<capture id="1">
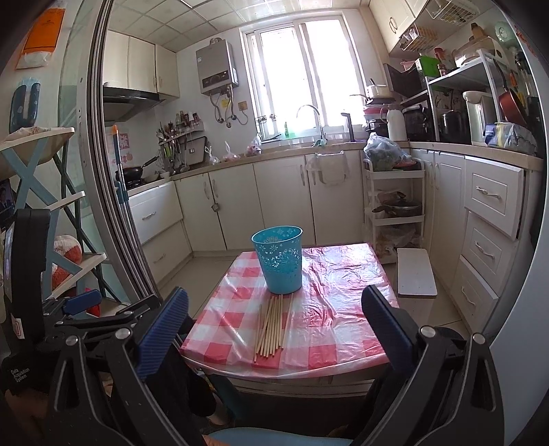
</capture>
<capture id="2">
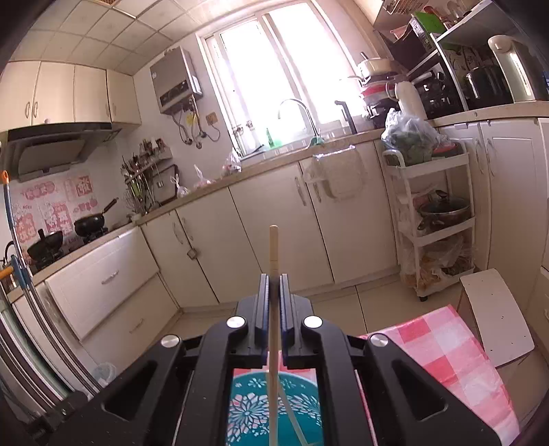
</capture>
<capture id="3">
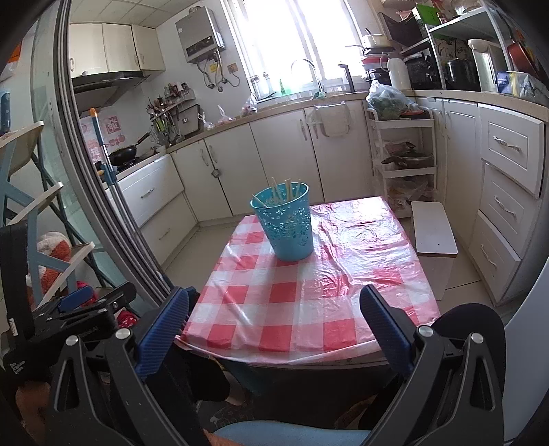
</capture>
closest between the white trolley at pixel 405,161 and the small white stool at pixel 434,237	The small white stool.
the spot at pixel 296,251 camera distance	1.6 ft.
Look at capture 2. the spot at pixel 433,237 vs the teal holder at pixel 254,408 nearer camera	The teal holder at pixel 254,408.
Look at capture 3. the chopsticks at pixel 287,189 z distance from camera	1.7 ft.
